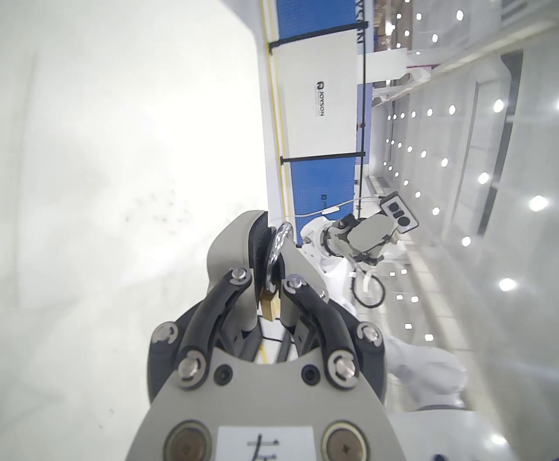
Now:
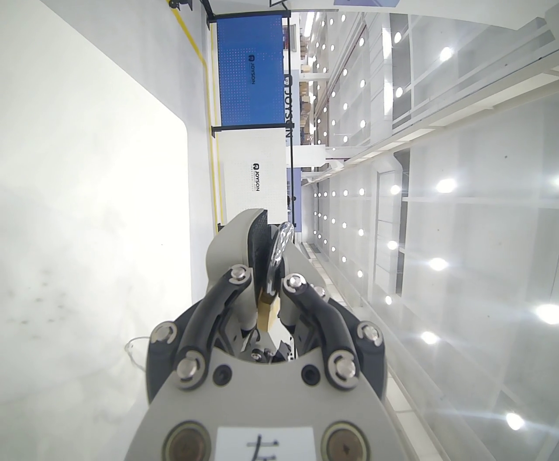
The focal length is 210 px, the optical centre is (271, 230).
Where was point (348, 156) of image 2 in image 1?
[437, 62]
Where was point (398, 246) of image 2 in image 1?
[490, 179]
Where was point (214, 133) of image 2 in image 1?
[271, 50]
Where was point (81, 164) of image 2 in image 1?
[180, 84]
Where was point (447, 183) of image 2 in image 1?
out of view
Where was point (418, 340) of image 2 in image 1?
[493, 286]
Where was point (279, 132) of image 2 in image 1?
[349, 38]
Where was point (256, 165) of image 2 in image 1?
[320, 83]
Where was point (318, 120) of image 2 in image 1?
[397, 15]
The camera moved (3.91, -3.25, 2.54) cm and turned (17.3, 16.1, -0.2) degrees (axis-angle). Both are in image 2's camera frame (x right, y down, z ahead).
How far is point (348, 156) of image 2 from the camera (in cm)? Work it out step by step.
In image 1: (437, 62)
Lens distortion: too large to triangulate
Estimated depth: about 820.6 cm
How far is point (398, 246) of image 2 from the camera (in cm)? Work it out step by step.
In image 1: (490, 179)
Lens distortion: too large to triangulate
Estimated depth: about 690.8 cm
